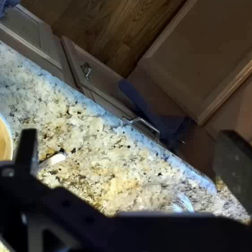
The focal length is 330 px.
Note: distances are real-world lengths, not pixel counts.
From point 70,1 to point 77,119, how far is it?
94.8 centimetres

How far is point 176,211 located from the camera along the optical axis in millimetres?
725

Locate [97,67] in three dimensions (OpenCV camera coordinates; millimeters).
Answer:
(-113, -237, 1314)

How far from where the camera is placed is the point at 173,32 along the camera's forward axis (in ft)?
4.637

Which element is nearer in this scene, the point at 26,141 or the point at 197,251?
the point at 197,251

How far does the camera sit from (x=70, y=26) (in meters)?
1.405

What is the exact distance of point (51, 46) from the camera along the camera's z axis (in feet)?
3.420

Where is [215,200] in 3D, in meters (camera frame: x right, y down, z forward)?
(0.183, 0.157, 0.740)

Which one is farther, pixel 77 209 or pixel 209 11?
pixel 209 11

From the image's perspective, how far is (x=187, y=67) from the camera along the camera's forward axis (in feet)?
3.839

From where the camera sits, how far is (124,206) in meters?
0.688

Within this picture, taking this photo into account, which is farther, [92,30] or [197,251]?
[92,30]

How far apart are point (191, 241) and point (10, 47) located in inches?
18.80

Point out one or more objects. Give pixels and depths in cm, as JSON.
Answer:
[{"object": "fork handle", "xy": [52, 161], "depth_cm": 59.5}]

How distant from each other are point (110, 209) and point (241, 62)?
1.761 ft

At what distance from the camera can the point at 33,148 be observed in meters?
0.131

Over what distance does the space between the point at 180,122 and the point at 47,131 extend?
50.2cm

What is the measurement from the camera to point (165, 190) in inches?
27.35
